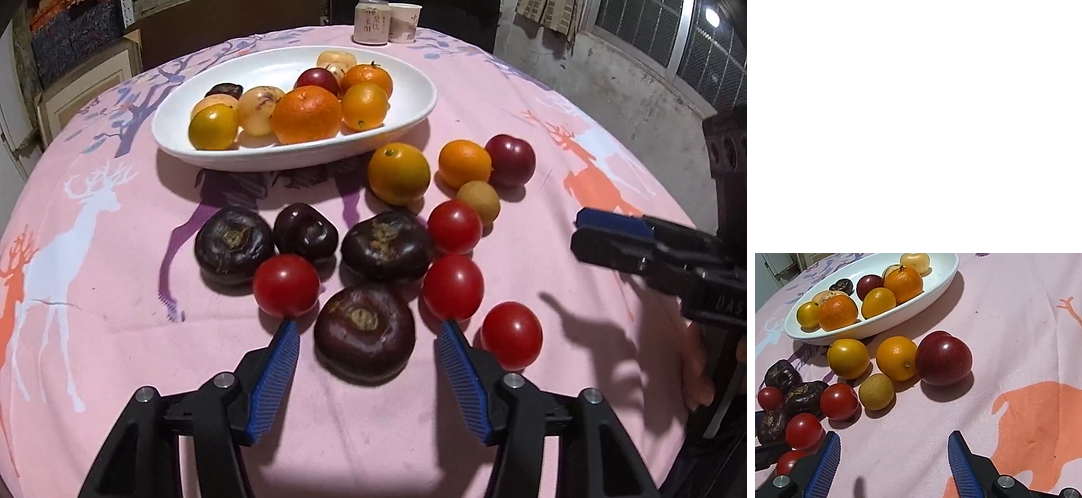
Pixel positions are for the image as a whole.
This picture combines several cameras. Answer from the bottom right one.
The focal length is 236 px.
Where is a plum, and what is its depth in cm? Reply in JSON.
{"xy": [944, 358], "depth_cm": 15.2}
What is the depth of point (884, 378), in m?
0.176
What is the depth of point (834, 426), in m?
0.188
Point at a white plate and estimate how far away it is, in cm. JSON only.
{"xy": [887, 320], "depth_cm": 21.6}
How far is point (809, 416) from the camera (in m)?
0.177
